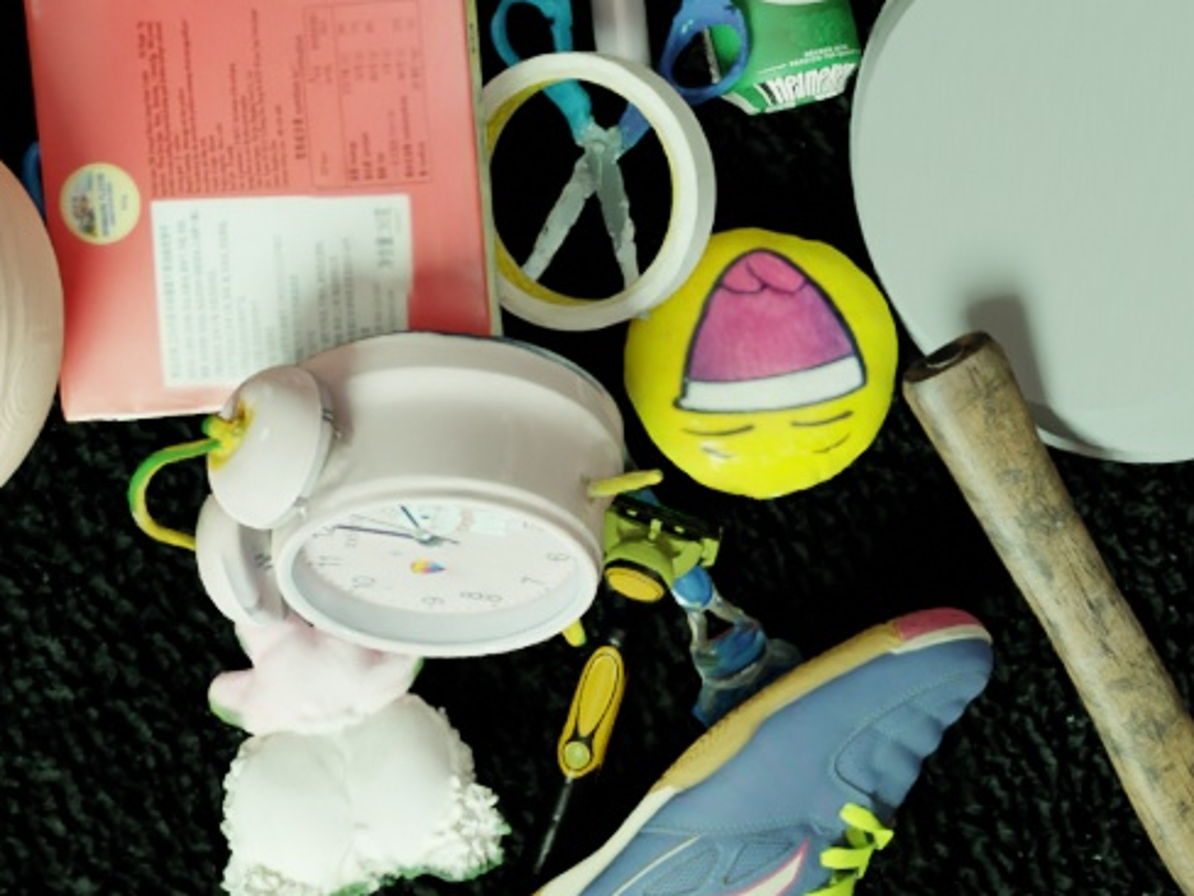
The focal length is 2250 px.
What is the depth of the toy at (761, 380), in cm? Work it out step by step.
Edge pixels: (625, 362), (898, 362)
Physical size parallel to the image plane ≈ 9.4 cm
Size in the image = 898 − 625 = 273 px
Depth = focal length × physical size / size in the image = 2250 × 9.4 / 273 = 77.5 cm
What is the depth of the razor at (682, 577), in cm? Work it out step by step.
Edge pixels: (604, 480), (751, 696)
Physical size parallel to the image plane ≈ 9.1 cm
Size in the image = √((751 − 604)² + (696 − 480)²) = 261 px
Depth = focal length × physical size / size in the image = 2250 × 9.1 / 261 = 78.4 cm
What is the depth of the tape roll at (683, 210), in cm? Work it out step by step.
Edge pixels: (594, 52), (594, 331)
Physical size parallel to the image plane ≈ 9.4 cm
Size in the image = 331 − 52 = 279 px
Depth = focal length × physical size / size in the image = 2250 × 9.4 / 279 = 75.8 cm
